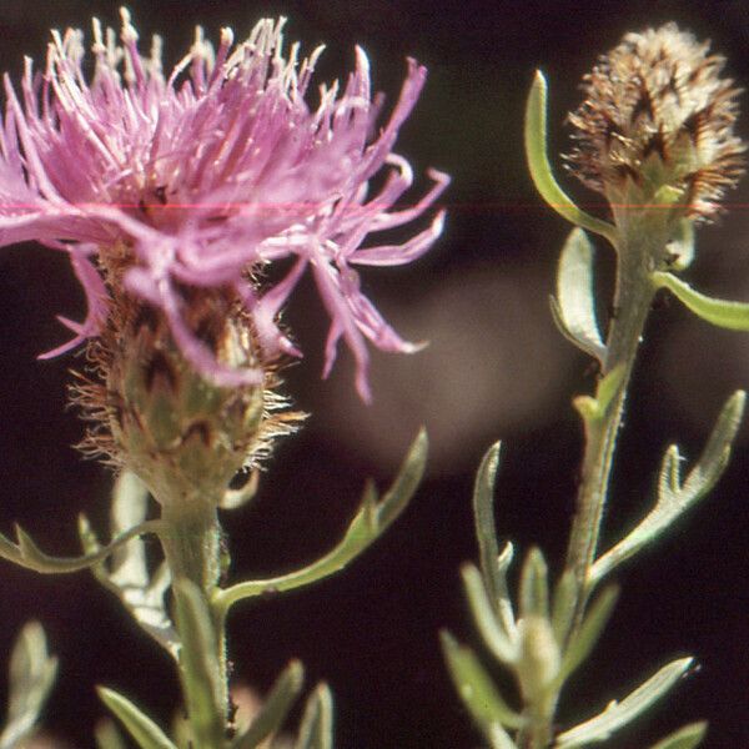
Prompt: Please report the distance between the lens and the green leaf at pixel <352, 539>.
Response: Roughly 0.091 metres

Prompt: Estimate the distance between the camera and the green stem at pixel <608, 423>.
Response: Roughly 0.098 metres

